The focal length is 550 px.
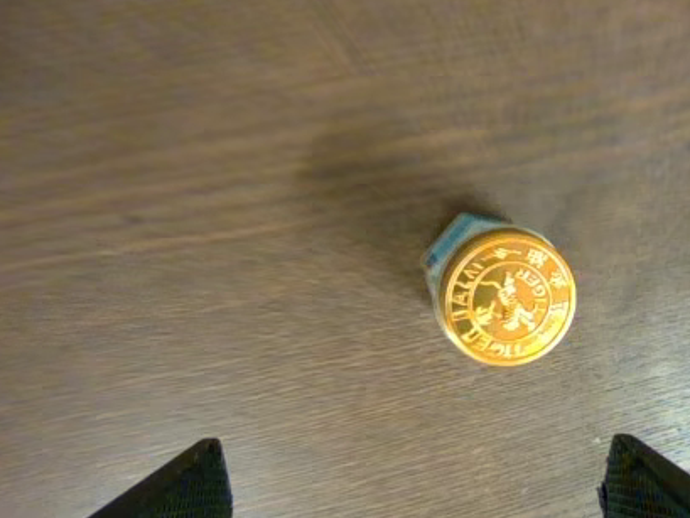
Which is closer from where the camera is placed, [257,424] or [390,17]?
[390,17]

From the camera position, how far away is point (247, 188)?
208mm

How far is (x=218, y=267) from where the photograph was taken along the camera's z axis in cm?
21.3

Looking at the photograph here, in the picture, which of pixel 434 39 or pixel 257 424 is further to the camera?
pixel 257 424

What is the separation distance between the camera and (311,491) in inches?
8.85

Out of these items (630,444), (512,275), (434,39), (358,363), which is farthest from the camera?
(358,363)

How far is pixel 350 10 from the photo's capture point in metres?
0.195

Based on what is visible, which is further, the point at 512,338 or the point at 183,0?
the point at 183,0

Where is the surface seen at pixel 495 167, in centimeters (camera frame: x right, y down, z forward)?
(5.6, -3.4, 19.9)

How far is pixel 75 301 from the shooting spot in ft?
0.720

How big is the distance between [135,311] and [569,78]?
18.3 centimetres

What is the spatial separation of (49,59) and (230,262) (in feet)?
0.302

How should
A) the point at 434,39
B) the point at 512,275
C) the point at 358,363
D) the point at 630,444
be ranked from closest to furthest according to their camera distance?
the point at 630,444
the point at 512,275
the point at 434,39
the point at 358,363

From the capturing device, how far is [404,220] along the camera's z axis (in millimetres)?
205

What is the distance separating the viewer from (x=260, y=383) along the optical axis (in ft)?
0.718

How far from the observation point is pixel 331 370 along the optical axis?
0.216 metres

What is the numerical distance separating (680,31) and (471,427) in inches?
6.70

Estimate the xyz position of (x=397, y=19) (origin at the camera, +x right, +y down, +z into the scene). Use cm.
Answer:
(1.9, -8.4, 19.4)

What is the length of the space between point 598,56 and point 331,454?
18.4 cm

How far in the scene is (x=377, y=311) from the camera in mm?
211

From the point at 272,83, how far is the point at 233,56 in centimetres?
1.6

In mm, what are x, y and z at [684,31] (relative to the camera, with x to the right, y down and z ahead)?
(123, -83, 185)

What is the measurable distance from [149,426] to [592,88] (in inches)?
8.38
